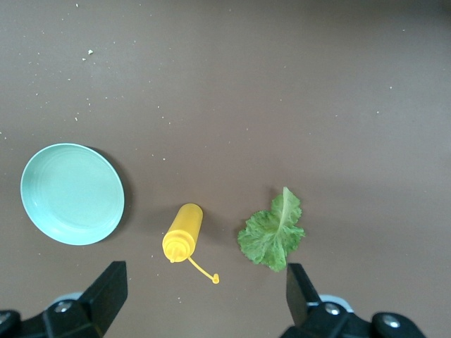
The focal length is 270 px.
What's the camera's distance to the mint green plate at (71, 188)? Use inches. Roughly 20.6 inches.
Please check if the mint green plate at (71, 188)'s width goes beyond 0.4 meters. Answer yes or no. no
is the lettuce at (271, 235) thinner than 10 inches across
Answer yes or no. yes
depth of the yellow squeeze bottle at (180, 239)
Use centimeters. It's roughly 38.0 centimeters from the lens.
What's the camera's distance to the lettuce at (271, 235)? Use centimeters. Looks like 50.8 centimeters.
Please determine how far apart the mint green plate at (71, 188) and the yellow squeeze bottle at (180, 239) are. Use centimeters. About 28.3 centimeters.
